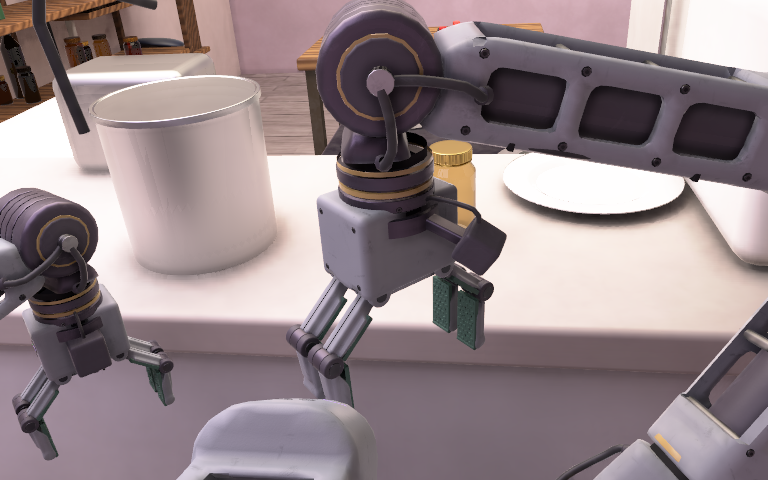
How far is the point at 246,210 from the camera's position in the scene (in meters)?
0.886

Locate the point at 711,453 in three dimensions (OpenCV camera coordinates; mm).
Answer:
(219, 143, 436)

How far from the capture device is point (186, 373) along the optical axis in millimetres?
884

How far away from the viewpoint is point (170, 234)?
2.814 feet

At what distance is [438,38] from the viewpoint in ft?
1.294

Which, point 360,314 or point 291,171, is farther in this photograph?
point 291,171

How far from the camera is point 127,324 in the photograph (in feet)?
2.682

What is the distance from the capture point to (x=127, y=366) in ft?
2.931

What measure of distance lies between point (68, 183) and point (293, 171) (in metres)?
0.425

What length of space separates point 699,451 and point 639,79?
0.256 m

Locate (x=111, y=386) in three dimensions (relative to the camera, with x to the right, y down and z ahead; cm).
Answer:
(-38.3, 20.6, 91.6)

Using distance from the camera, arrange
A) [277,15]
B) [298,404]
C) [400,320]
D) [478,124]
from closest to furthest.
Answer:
[298,404], [478,124], [400,320], [277,15]

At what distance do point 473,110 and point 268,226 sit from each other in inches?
23.85

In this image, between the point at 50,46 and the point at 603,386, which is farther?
the point at 50,46

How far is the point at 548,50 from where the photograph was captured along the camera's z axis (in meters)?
0.365

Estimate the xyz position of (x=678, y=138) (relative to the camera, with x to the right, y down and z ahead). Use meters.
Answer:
(0.180, -0.062, 0.398)

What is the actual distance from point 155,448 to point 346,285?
67.4cm

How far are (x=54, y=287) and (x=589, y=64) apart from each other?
51.0 cm

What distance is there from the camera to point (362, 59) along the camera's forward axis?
0.354 meters

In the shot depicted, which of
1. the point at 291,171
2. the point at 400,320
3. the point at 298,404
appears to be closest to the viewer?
the point at 298,404

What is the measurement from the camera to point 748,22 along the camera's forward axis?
0.777 meters

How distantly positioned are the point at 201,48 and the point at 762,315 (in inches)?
159.72

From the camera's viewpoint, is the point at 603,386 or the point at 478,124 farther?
the point at 603,386
